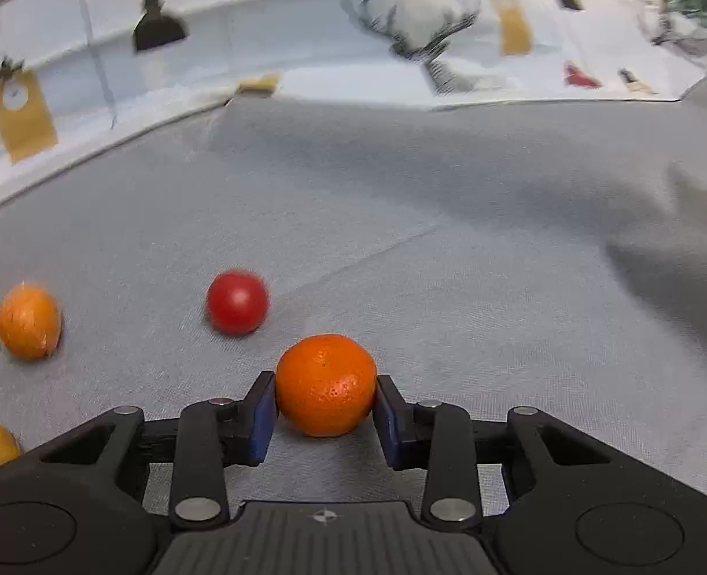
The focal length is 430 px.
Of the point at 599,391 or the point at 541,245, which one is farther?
the point at 541,245

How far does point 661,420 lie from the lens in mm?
152

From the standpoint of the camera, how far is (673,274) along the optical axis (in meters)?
0.194

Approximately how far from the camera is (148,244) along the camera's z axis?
0.797ft

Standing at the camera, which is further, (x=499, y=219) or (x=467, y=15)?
(x=467, y=15)

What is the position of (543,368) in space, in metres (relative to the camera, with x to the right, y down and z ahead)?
(0.085, 0.036, 0.178)

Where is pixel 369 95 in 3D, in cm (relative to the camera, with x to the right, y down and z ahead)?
(1.8, -19.7, 41.6)

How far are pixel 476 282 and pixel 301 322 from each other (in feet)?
0.302

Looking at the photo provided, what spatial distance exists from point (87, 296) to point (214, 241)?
0.271ft

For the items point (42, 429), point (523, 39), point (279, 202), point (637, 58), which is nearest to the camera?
point (42, 429)

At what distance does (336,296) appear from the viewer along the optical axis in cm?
21.4

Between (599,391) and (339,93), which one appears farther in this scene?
(339,93)

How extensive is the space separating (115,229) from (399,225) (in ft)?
0.605

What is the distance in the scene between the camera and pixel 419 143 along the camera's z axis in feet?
0.878

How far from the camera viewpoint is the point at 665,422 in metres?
0.150

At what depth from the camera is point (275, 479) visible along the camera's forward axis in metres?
0.144

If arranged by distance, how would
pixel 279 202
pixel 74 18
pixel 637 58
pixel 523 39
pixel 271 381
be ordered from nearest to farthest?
pixel 271 381
pixel 279 202
pixel 74 18
pixel 523 39
pixel 637 58

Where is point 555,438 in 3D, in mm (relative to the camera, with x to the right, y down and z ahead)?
(43, 32, 80)

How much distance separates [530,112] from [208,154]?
339 millimetres

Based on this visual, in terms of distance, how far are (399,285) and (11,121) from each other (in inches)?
16.71

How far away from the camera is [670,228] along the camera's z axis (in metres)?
0.199

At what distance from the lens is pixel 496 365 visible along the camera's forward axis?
181 millimetres

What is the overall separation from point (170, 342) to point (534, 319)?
176 mm
